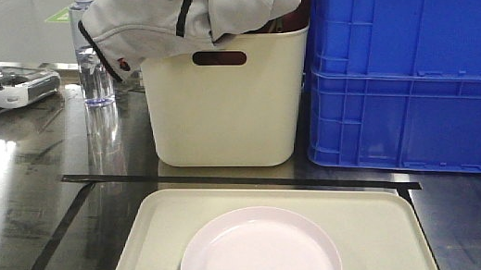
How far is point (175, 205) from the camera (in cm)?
65.7
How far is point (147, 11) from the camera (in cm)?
52.2
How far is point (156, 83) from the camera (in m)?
0.662
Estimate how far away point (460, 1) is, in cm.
61.8
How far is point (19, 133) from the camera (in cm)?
86.4
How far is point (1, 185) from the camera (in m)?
0.703
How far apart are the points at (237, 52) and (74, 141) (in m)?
0.384
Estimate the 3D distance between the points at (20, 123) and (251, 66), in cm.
51.5
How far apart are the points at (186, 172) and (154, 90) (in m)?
0.151
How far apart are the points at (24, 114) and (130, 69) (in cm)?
44.5
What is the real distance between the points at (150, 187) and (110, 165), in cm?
10.0
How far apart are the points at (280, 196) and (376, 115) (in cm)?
19.1
